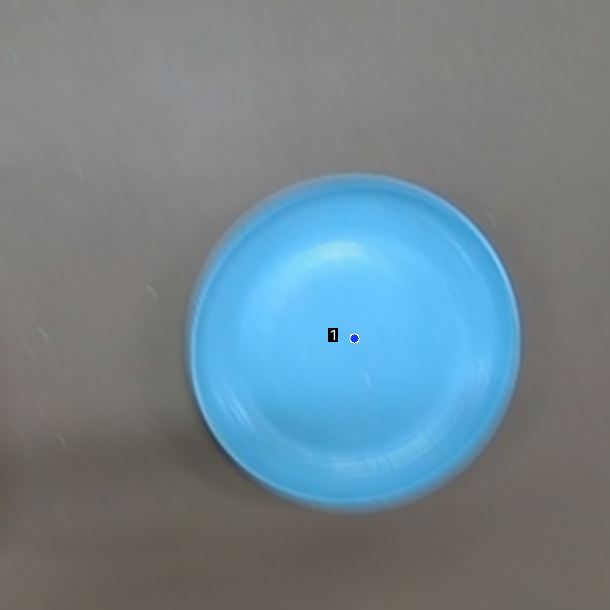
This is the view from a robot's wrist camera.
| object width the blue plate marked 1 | 20.0 cm |
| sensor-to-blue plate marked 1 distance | 55.7 cm |
